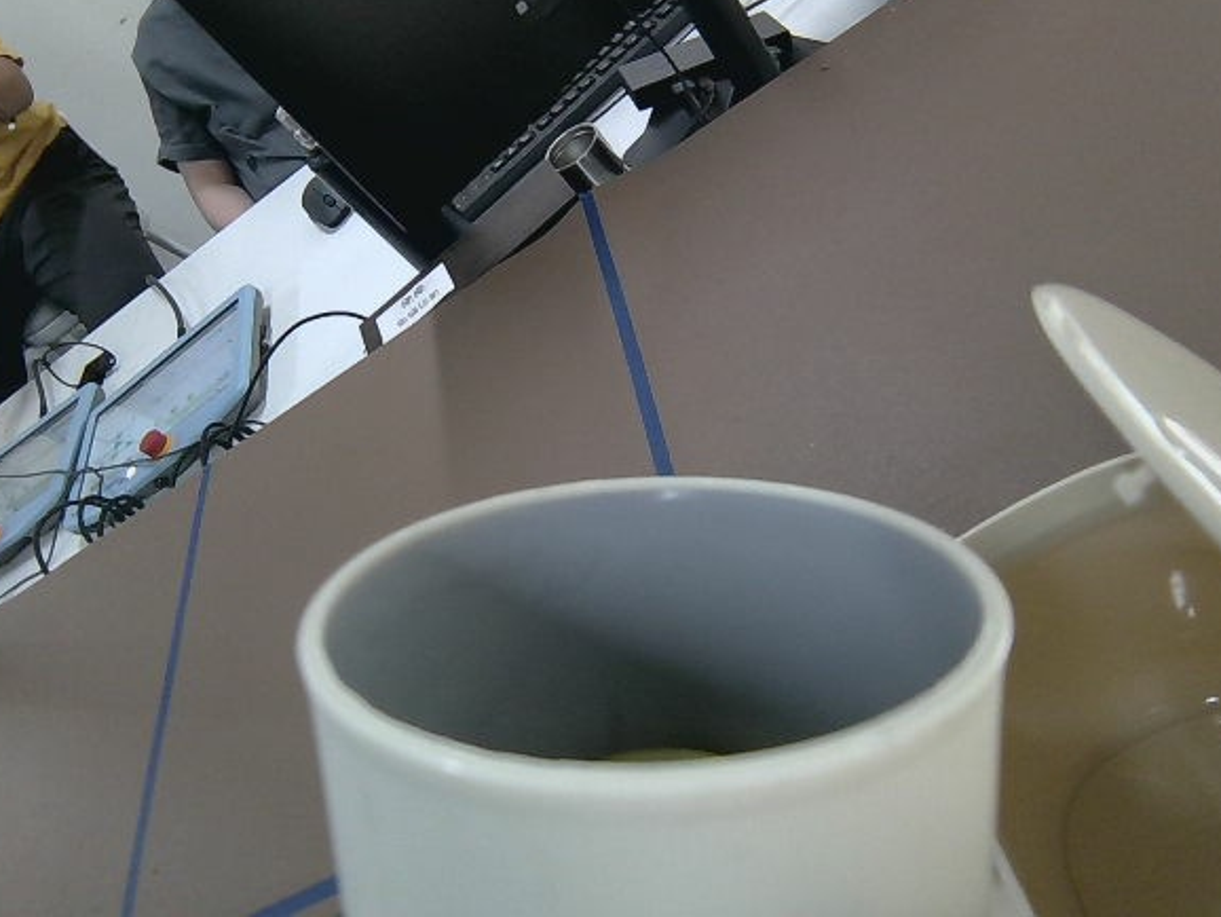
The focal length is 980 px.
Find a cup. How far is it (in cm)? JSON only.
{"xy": [795, 647], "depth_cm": 14.2}
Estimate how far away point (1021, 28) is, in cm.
54.9
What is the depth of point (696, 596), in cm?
14.5
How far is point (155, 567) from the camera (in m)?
0.780
